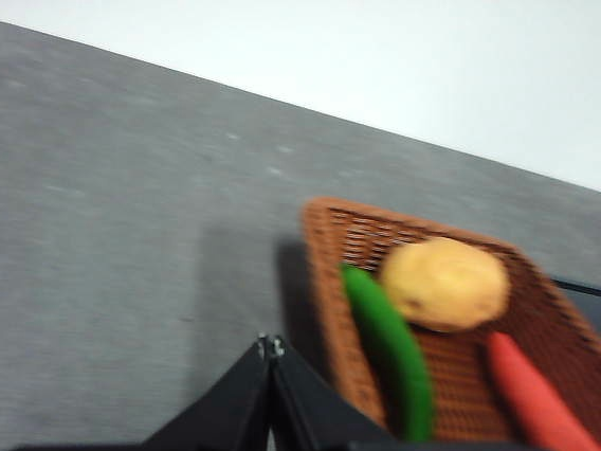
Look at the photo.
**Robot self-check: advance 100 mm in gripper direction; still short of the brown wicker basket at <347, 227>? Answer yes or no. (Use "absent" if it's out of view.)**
Yes

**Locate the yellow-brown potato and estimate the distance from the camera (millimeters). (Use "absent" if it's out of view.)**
<444, 284>, 318 mm

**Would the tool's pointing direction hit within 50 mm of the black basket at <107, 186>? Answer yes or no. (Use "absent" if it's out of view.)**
absent

